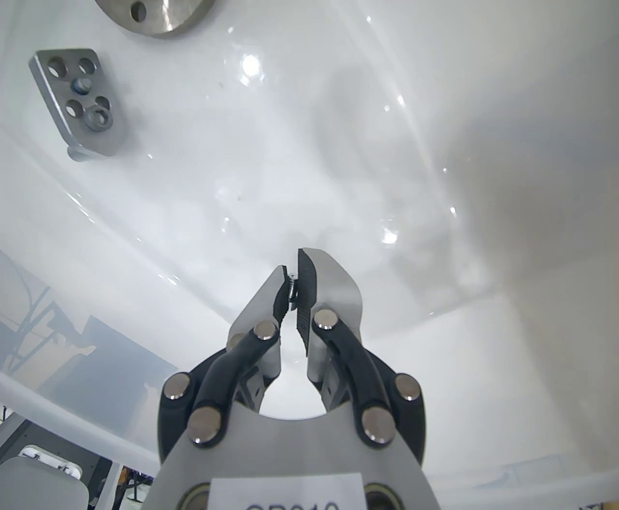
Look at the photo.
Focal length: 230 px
In camera coordinates, the round flange at 154,14 has a depth of 8.1 cm.
Between the point at 99,48 and the point at 418,473, the nearer to the camera turns out to be the point at 418,473.
Ranking the point at 464,24 and the point at 341,477 by depth, the farther comes out as the point at 464,24.
